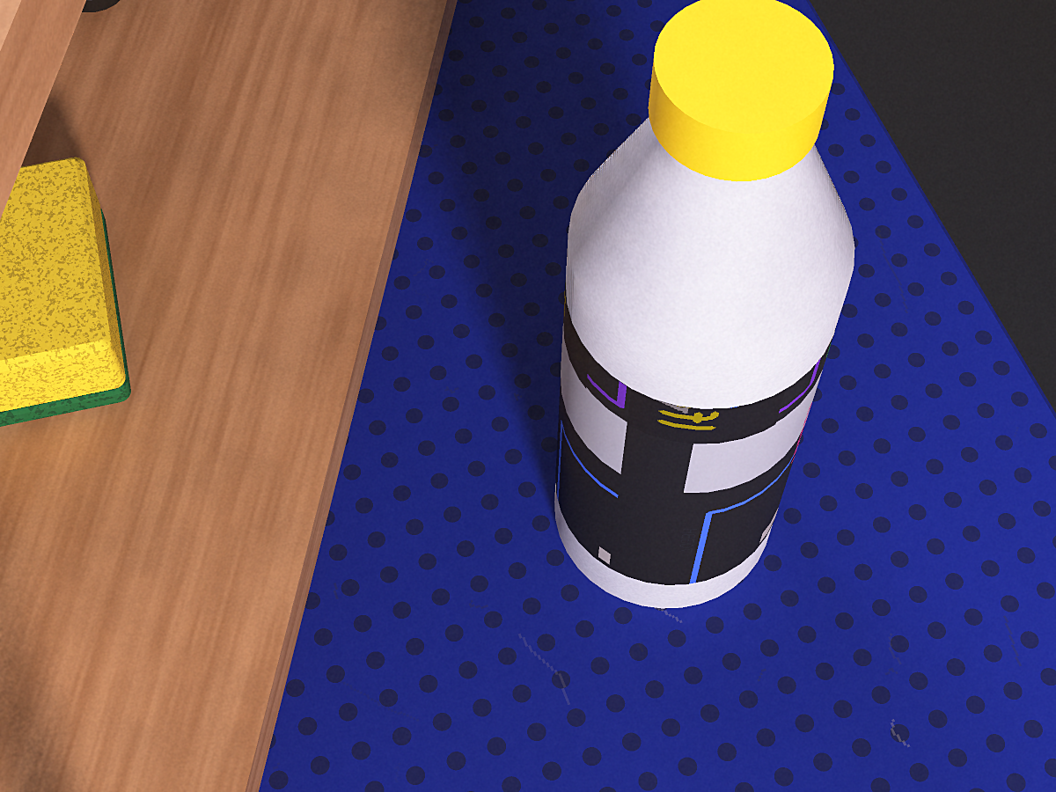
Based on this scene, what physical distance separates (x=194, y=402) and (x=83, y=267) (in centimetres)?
4.4

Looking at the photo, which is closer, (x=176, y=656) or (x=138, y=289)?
(x=176, y=656)

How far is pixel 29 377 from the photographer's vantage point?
1.339 ft

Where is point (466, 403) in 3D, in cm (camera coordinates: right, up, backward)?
(-1.6, -0.2, -44.6)

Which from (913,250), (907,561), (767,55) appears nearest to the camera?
(767,55)

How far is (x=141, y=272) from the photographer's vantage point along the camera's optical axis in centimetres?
44.8

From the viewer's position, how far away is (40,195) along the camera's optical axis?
0.426 meters

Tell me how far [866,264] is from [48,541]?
23.0 cm

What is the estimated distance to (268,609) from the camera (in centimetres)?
40.2

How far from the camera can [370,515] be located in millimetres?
430

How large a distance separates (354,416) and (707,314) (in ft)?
0.523

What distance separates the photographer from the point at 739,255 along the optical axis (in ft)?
0.981

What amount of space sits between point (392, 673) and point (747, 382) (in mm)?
136

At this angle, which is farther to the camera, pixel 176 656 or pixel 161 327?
pixel 161 327

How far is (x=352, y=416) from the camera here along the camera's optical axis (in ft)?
1.456

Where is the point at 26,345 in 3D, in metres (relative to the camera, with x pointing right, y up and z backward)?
(-0.120, 0.012, -0.404)

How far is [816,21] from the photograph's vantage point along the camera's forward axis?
512 mm

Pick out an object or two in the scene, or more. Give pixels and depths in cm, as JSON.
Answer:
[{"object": "bottle", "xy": [700, 308], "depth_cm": 30.6}]
